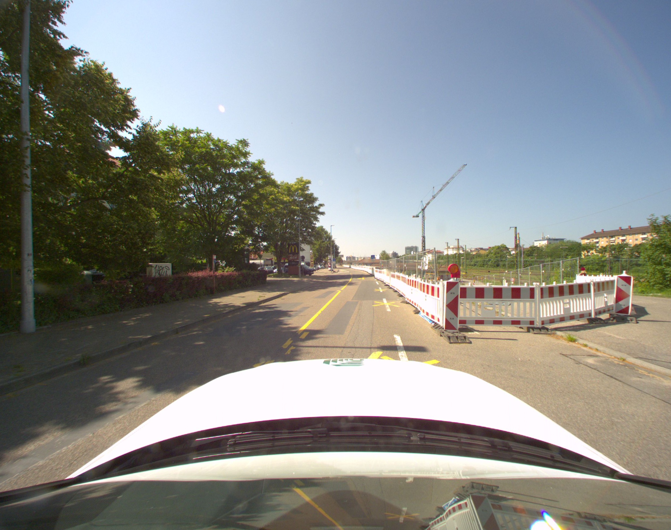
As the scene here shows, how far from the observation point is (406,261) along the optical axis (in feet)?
43.0

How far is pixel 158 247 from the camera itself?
9316mm

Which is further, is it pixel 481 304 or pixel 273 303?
pixel 273 303

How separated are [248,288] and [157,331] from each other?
1131cm

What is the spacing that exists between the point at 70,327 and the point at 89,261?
356 cm

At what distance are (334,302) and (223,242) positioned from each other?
12.8 metres

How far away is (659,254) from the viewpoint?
49.6ft

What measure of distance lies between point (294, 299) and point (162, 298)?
208 inches

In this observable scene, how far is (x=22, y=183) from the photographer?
5651 mm

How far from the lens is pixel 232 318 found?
25.8ft

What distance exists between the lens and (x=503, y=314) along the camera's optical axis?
7.34 m

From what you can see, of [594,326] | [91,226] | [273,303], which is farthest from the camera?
[273,303]

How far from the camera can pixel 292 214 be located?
104 ft

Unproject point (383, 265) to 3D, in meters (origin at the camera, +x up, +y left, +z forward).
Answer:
(-0.27, -4.65, 27.09)

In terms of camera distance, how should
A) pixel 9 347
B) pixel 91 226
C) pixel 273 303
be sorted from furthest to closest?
pixel 273 303 → pixel 91 226 → pixel 9 347

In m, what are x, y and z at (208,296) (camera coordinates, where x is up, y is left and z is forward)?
(-1.61, 6.46, 12.29)

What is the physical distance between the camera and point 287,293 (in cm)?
1488

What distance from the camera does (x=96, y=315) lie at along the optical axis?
730 cm

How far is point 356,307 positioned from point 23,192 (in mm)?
9124

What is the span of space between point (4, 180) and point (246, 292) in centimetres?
980

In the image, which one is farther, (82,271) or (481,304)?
(82,271)

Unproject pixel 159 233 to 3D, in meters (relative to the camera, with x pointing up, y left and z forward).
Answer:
(1.02, 6.20, 8.60)

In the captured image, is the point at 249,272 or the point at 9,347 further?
the point at 249,272
